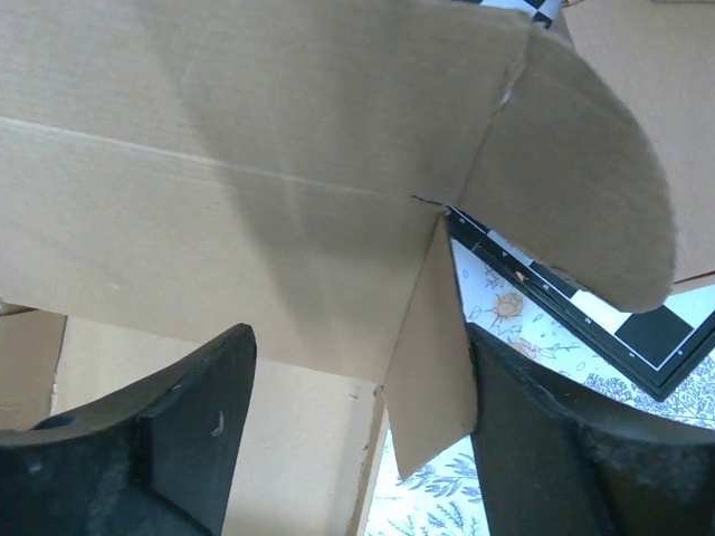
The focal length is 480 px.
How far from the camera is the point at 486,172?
11.1cm

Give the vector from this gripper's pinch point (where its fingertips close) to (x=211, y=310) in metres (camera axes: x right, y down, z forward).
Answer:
(-0.073, 0.002, 0.095)

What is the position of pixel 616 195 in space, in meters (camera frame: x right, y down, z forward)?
(0.052, -0.015, 0.097)

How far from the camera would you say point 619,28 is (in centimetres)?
27.5

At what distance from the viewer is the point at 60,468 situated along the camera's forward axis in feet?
0.18

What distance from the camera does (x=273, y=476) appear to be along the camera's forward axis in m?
0.36

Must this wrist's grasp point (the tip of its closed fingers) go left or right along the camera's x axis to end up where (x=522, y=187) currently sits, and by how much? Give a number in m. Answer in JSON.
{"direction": "right", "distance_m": 0.037}

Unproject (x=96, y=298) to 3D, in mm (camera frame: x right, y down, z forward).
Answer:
(-143, 17, 263)

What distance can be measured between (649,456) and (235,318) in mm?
220

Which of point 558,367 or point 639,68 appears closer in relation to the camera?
point 639,68

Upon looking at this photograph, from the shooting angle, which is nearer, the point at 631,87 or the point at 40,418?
the point at 631,87

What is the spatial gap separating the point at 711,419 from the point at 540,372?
313mm

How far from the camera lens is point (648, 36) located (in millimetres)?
272

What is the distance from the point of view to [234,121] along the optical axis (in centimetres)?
11.7

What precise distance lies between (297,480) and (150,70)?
0.32 m

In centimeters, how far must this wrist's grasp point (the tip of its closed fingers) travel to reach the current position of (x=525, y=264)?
21.8

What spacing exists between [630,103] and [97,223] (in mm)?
280

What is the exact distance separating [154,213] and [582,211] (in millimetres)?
137

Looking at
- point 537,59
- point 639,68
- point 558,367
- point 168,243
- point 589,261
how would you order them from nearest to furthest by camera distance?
point 537,59 → point 589,261 → point 168,243 → point 639,68 → point 558,367

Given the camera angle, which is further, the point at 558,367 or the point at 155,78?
the point at 558,367

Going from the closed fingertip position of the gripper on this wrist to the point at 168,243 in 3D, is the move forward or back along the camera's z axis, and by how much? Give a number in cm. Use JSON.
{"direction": "forward", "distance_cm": 3.9}

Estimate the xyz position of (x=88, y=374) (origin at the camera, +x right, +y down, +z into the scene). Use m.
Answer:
(-0.197, 0.078, 0.352)

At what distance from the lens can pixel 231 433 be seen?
0.12m

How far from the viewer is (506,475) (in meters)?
0.10

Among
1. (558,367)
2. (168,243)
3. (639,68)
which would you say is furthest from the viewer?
(558,367)

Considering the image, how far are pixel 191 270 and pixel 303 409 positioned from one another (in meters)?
0.18

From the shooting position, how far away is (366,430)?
0.35 metres
